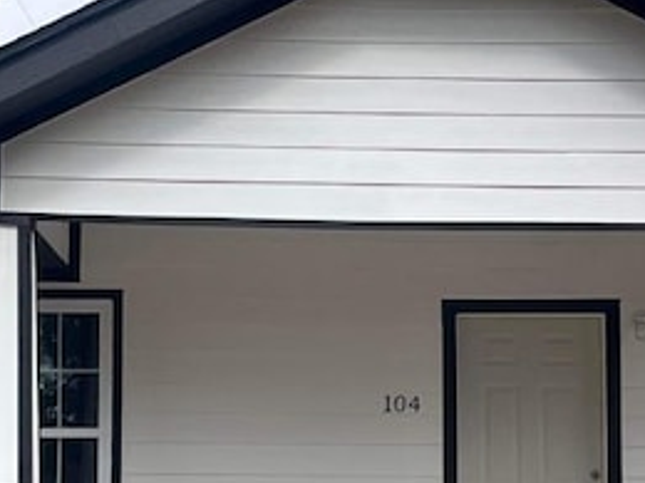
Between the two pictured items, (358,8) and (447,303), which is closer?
(358,8)

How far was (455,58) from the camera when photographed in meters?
7.63

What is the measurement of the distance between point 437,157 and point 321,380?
2.18 m

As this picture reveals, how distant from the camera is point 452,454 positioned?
362 inches

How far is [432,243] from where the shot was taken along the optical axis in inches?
369

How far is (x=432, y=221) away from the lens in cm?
752

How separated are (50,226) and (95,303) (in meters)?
0.72

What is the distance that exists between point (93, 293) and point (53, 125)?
1974mm

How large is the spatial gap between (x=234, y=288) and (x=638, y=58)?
288 cm

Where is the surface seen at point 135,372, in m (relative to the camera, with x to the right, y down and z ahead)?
(-1.10, 0.77, 9.23)

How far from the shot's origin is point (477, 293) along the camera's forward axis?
9365 mm

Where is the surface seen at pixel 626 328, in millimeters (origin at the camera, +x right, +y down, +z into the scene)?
(1801, 515, 9339)

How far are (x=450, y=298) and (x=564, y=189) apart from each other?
1.95m

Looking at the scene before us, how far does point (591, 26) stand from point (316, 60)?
1336 millimetres

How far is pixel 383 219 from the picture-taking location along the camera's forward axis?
295 inches

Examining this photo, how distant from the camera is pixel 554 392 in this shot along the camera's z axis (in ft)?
30.9

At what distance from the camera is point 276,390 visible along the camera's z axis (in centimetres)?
926

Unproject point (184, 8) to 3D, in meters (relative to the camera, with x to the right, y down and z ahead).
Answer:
(-0.62, -1.05, 7.24)

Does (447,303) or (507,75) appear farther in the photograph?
(447,303)

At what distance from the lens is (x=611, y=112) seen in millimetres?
7596
